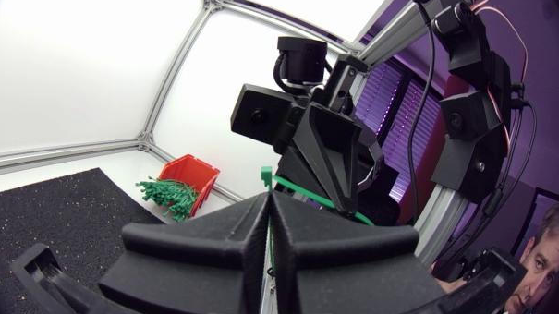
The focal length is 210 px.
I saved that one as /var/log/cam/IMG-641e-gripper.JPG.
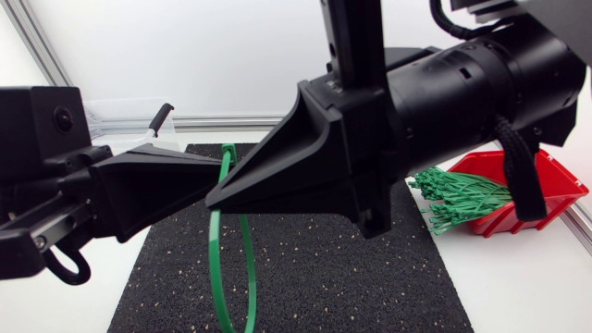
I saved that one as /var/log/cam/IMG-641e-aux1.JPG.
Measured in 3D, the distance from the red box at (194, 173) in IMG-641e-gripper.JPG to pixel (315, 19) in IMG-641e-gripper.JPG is 73.4cm.
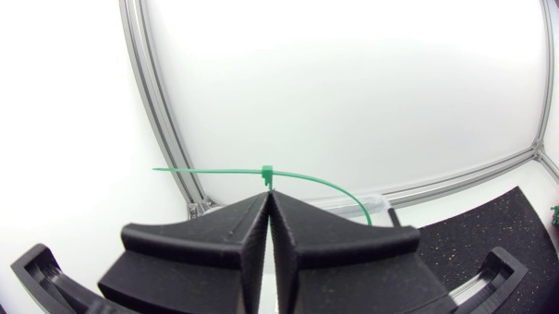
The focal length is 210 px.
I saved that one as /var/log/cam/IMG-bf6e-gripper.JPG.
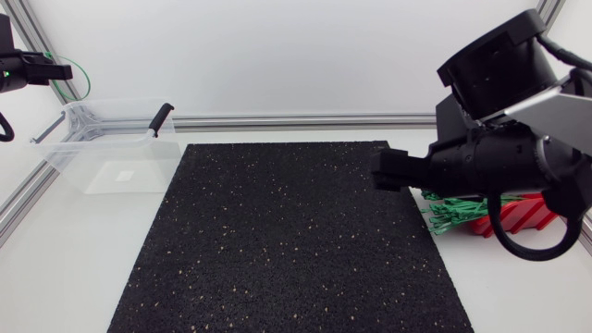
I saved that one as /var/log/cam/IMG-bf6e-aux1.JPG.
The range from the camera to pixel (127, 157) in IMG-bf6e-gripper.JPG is 29.8cm.
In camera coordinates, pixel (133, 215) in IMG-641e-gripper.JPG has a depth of 42.8cm.
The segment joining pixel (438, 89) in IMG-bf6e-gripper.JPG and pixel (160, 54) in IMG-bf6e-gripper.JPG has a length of 58.2cm.
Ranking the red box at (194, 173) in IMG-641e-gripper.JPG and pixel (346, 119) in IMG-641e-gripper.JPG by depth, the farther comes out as the red box at (194, 173) in IMG-641e-gripper.JPG.
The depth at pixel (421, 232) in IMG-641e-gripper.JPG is 15.3cm.
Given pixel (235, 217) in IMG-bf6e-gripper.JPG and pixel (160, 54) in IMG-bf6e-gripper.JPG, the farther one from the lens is pixel (160, 54) in IMG-bf6e-gripper.JPG.
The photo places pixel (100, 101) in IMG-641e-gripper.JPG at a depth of 49.1cm.
